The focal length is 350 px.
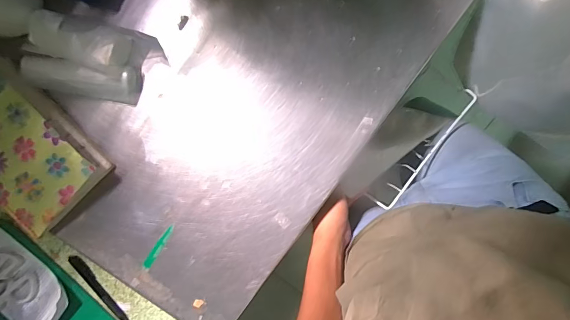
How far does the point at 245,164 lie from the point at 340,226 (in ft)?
0.524

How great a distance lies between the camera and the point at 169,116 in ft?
1.569

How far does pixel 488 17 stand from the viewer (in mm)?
457

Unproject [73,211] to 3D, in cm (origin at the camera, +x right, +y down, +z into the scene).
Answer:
(-28.0, 6.9, 48.3)

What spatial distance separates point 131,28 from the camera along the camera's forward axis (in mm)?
464

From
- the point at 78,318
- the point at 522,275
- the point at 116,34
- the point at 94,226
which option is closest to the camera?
the point at 522,275

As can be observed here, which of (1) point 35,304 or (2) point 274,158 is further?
(1) point 35,304

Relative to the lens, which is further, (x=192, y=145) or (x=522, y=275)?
(x=192, y=145)

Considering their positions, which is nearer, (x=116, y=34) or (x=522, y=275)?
(x=522, y=275)

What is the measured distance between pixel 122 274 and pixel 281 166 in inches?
10.31

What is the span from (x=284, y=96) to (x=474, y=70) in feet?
1.014

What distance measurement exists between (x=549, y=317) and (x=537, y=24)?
32.6cm

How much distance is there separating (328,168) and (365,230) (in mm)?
104

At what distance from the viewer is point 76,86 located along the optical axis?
0.473m

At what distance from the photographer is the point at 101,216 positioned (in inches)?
19.42

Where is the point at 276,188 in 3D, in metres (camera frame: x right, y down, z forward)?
(-0.010, 0.039, 0.476)

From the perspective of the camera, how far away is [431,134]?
59.6cm

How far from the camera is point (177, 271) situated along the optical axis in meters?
0.495

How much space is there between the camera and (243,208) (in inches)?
18.98

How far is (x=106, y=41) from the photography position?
17.08 inches

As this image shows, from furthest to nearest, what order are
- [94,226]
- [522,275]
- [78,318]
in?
1. [78,318]
2. [94,226]
3. [522,275]

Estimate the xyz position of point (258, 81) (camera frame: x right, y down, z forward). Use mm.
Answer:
(-34, -103, 464)

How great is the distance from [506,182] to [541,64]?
0.155 meters
